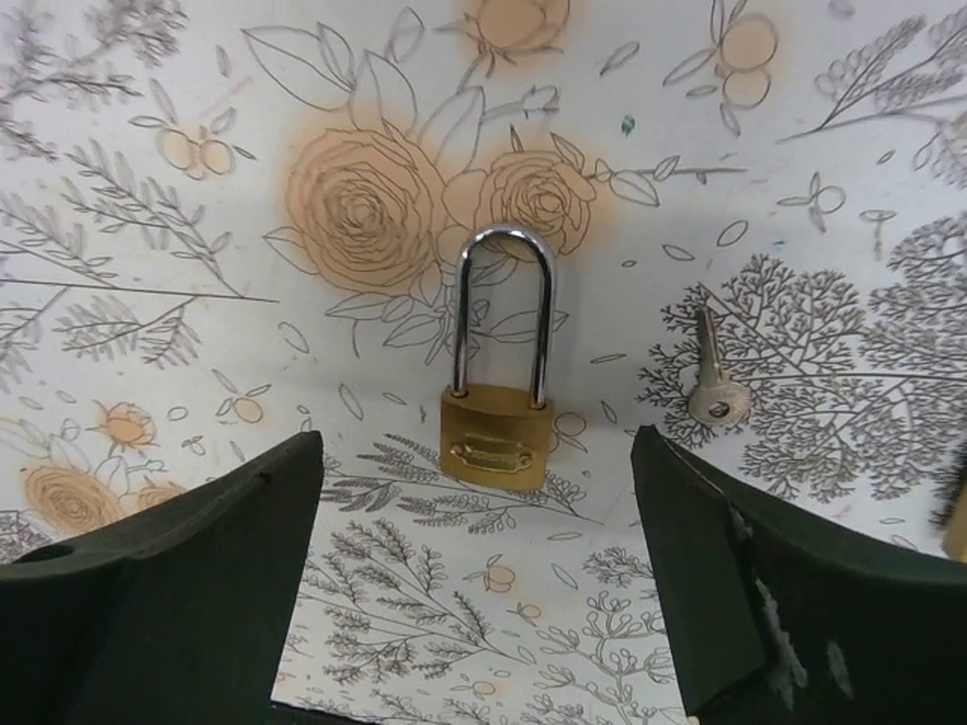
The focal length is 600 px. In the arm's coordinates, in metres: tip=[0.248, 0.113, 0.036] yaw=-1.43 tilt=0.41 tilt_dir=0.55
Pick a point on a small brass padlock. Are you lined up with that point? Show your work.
Small brass padlock: pixel (494, 426)
Spot straight below the gripper: (485, 424)
Gap right in the picture ≈ 0.003 m
Gap up in the picture ≈ 0.000 m
Picture right, in the arm's axes = (cos(yaw), sin(yaw)) = (cos(-1.43), sin(-1.43)) = (0.140, -0.990)
Picture up, in the arm's axes = (-sin(yaw), cos(yaw)) = (0.990, 0.140)
Move = gap right · picture right + gap up · picture up = 0.003 · (0.140, -0.990) + 0.000 · (0.990, 0.140) = (0.000, -0.003) m
New position = tip + move = (0.248, 0.113) + (0.000, -0.003) = (0.248, 0.110) m
Length of the move = √(0.000² + (-0.003)²) = 0.003 m
Lined up (within 0.02 m)? 0.003 < 0.02, so yes
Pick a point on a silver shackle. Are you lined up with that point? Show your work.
Silver shackle: pixel (499, 230)
Spot straight below the gripper: (485, 424)
Gap right in the picture ≈ 0.002 m
Gap up in the picture ≈ 0.050 m
Picture right, in the arm's axes = (cos(yaw), sin(yaw)) = (cos(-1.43), sin(-1.43)) = (0.140, -0.990)
Picture up, in the arm's axes = (-sin(yaw), cos(yaw)) = (0.990, 0.140)
Move = gap right · picture right + gap up · picture up = 0.002 · (0.140, -0.990) + 0.050 · (0.990, 0.140) = (0.050, 0.005) m
New position = tip + move = (0.248, 0.113) + (0.050, 0.005) = (0.298, 0.118) m
Length of the move = √(0.050² + 0.005²) = 0.050 m
Lined up (within 0.02 m)? 0.050 ≥ 0.02, so no
